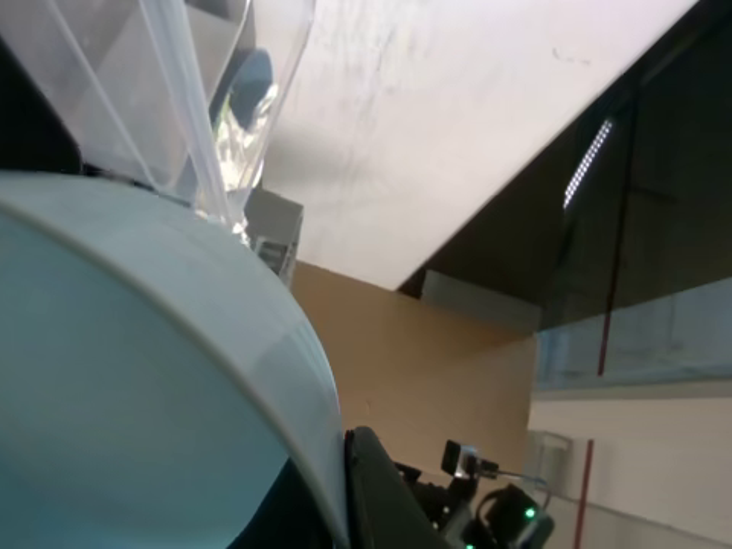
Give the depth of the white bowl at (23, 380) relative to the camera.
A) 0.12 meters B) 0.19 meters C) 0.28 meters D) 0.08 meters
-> A
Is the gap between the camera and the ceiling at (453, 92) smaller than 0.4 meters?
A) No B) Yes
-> A
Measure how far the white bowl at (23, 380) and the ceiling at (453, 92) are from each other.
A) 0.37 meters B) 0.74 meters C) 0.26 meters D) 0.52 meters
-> D
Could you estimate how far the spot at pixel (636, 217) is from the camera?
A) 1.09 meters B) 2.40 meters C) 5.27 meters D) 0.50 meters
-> B
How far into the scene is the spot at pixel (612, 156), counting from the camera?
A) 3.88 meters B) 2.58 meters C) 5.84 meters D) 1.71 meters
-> B
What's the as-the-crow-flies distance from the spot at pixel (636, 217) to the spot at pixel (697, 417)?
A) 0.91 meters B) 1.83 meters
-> A
